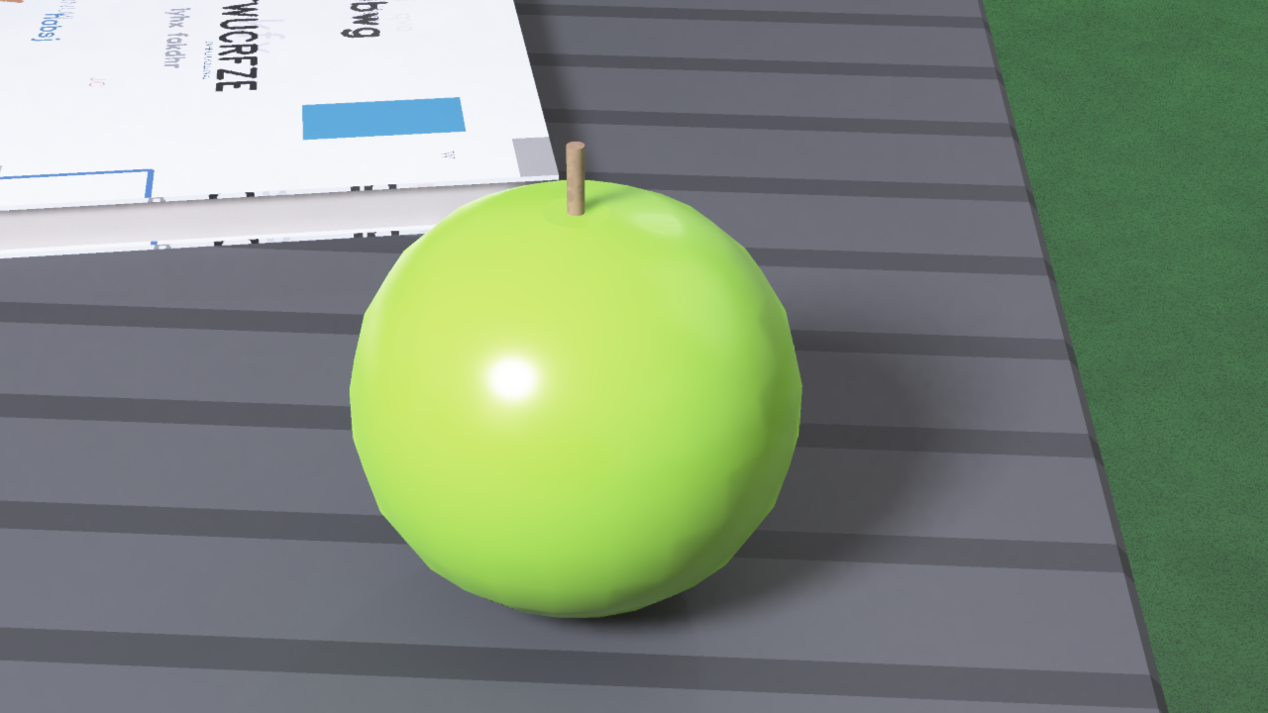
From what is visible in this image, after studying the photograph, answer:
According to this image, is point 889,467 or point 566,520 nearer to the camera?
point 566,520

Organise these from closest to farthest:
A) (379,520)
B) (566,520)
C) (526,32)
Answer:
(566,520) → (379,520) → (526,32)

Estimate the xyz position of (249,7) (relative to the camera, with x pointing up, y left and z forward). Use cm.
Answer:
(8.1, 9.0, 47.2)

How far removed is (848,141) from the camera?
0.440 metres

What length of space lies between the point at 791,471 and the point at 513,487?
78 mm

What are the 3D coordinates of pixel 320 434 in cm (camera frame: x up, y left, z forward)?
(-1.3, 5.3, 34.0)

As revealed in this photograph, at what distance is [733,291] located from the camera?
0.907 ft

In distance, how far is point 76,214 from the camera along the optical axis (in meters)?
0.390

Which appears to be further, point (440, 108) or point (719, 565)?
point (440, 108)

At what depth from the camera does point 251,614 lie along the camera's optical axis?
0.980 feet

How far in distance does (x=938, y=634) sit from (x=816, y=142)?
16.7cm

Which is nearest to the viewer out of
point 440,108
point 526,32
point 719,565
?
point 719,565

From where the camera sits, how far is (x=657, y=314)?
0.267 meters

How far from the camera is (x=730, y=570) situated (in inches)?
12.16

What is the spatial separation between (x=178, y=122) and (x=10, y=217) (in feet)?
0.147

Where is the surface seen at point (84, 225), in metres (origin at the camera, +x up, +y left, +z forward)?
(0.025, 0.106, 0.391)

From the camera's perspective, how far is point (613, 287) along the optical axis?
10.54 inches

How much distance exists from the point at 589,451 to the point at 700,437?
0.051ft

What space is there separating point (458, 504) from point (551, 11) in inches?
10.03

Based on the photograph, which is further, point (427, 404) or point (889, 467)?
point (889, 467)

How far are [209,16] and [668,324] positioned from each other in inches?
9.30

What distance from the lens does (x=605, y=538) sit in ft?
0.880

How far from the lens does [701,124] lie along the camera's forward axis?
1.464 ft
